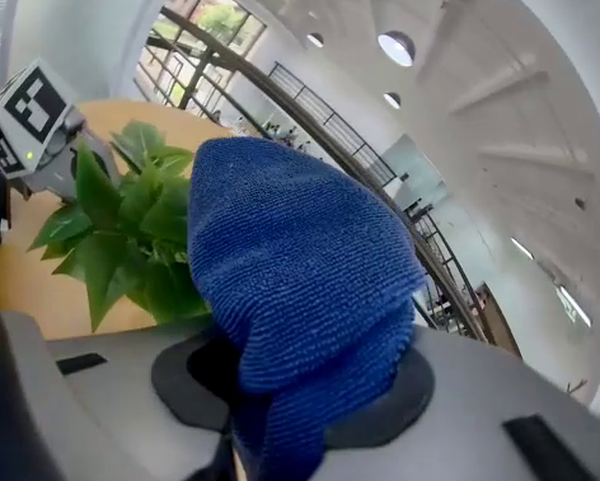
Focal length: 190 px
(1) Tell me which of point 380,196 and point 348,106 is more distant from the lens.
(1) point 380,196
(2) point 348,106
Solution: (2)
(2) is point 280,73 closer than 200cm to the camera
(1) Yes
(2) No
Solution: (2)
(3) depth of point 202,65
(1) 84cm
(2) 165cm
Solution: (1)
(4) I want to know how far point 467,126 is from the camera.
(1) 126cm
(2) 345cm
(3) 208cm
Solution: (2)
